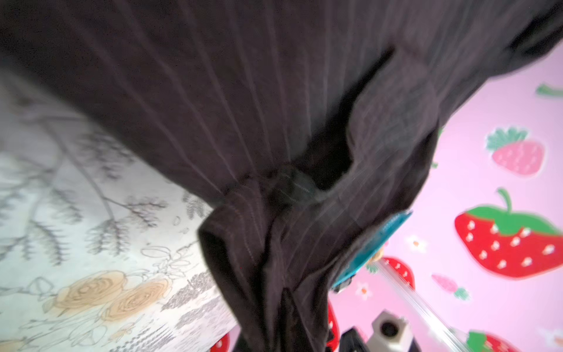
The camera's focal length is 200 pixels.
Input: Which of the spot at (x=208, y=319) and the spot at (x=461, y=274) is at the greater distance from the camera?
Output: the spot at (x=461, y=274)
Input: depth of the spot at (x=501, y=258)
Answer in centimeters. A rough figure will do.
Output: 44 cm
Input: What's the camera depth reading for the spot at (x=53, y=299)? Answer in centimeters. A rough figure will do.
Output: 8 cm
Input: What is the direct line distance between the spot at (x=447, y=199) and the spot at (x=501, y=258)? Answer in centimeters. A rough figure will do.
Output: 15 cm
